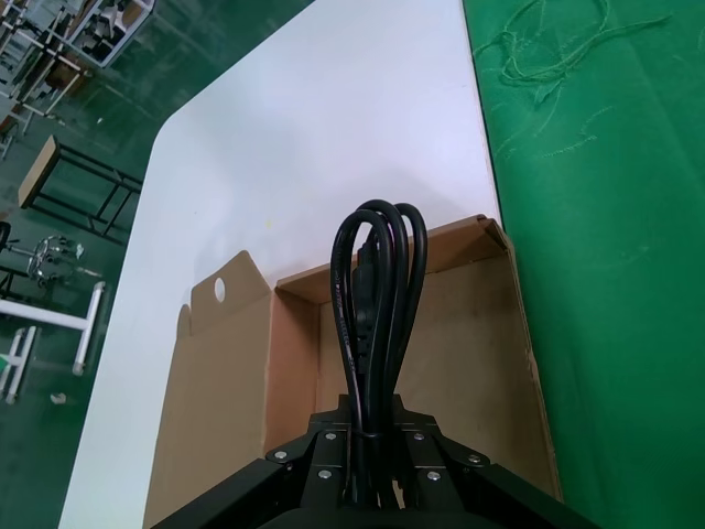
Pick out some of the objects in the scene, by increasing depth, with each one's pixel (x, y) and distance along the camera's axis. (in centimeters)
open cardboard box: [251, 363], 32.2 cm
green string: [511, 72], 33.9 cm

